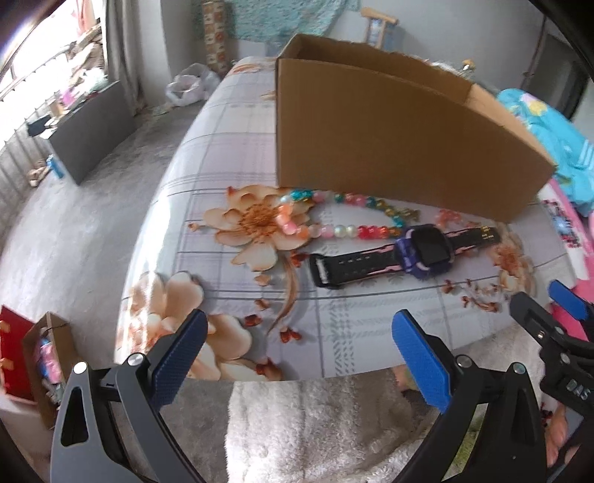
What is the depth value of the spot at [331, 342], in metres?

0.136 metres, roughly.

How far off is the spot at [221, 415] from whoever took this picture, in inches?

Around 16.7 inches.

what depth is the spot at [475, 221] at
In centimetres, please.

Looks like 21.0 centimetres.

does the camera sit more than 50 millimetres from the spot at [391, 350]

Yep

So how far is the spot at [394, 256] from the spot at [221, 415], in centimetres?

Looks like 53.7 centimetres.

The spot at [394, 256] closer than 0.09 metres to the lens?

Nope

